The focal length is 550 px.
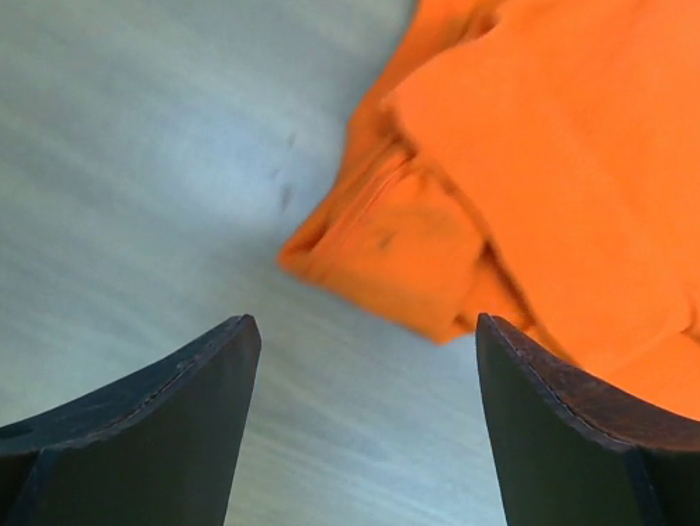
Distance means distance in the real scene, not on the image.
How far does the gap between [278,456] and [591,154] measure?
0.664ft

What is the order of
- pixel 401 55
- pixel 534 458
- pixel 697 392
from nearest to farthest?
pixel 534 458, pixel 401 55, pixel 697 392

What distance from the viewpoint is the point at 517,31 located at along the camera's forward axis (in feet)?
0.807

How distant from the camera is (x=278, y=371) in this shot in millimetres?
244

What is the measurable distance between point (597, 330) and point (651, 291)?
0.118ft

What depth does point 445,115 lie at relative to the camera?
21.7 cm

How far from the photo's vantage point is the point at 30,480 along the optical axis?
0.058 metres

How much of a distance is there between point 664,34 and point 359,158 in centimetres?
17.3

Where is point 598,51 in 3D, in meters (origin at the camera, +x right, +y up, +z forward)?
(0.122, 0.104, 0.258)

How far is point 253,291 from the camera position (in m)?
0.242

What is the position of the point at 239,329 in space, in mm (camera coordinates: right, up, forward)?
(-27, -16, 135)

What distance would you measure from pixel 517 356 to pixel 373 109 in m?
0.151

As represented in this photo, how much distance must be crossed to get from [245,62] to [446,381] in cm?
16.9

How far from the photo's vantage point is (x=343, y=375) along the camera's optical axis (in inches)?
9.80

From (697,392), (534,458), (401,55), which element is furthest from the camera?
(697,392)

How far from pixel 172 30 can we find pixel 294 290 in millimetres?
120

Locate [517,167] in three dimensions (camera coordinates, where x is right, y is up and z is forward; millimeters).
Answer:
(72, 41, 230)

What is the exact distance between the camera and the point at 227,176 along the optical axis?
0.238 meters

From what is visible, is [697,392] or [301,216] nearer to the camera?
[301,216]

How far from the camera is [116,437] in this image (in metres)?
0.076

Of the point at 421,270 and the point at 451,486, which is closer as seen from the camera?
the point at 421,270

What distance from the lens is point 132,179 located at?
232 mm

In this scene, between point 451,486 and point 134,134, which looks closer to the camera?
point 134,134
